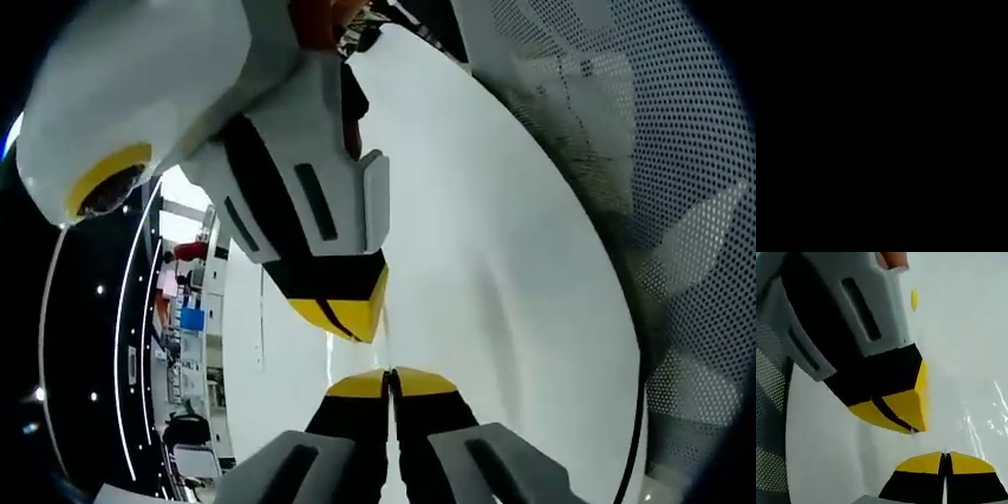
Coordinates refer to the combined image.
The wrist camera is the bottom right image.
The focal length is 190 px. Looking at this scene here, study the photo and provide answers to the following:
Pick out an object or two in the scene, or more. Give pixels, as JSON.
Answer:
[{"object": "clear zip bag", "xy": [1005, 414]}]

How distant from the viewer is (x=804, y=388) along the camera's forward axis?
0.221 meters

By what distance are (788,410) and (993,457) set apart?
25.1 centimetres

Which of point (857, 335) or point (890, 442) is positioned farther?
point (890, 442)

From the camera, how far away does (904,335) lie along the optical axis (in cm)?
7.3

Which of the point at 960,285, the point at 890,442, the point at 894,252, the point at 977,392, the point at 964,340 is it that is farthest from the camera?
the point at 960,285

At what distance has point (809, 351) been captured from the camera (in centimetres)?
9.5

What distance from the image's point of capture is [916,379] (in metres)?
0.088

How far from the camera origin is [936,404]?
23.1cm

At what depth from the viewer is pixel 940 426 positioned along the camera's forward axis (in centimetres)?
21.5

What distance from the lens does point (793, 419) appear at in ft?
0.656

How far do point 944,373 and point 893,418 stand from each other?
0.554ft

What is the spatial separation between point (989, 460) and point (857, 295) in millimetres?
229

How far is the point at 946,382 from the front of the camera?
24.9 centimetres

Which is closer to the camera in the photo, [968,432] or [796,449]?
[796,449]

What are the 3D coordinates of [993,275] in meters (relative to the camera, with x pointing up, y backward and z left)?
(0.363, -0.517, -0.369)

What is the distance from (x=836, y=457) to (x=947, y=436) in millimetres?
129

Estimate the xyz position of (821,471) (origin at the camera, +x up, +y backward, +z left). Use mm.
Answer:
(-95, -175, 69)
